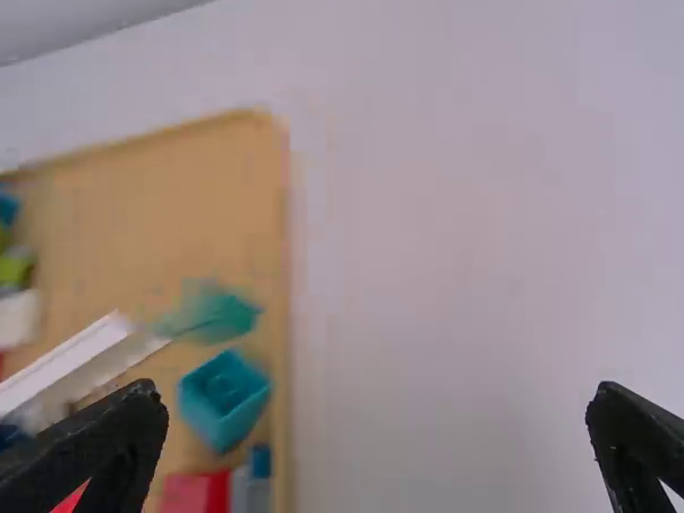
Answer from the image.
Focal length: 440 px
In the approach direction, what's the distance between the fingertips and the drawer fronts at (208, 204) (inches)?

Drawer fronts not found.

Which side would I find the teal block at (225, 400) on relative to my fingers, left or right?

Left.

